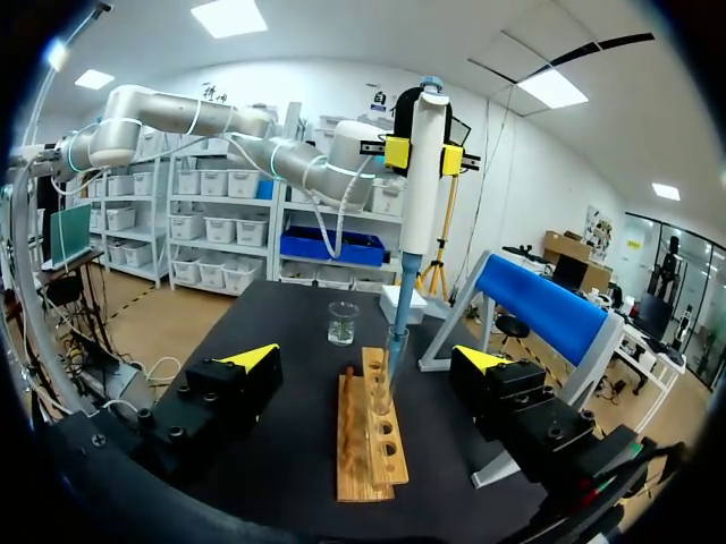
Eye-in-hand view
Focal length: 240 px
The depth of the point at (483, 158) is 2.3 metres.
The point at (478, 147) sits 2.3 metres from the camera.
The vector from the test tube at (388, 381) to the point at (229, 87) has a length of 3.1 metres.
